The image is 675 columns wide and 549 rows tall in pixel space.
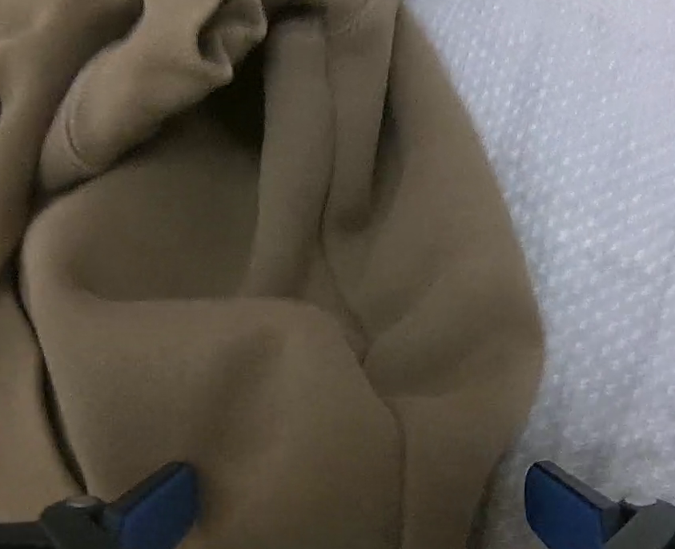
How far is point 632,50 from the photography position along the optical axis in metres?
0.186

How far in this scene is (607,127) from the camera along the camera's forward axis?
0.595 ft

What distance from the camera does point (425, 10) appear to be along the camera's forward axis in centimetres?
21.8

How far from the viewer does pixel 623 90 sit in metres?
0.183

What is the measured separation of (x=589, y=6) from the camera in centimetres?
19.6

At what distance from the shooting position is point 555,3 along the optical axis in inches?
7.92
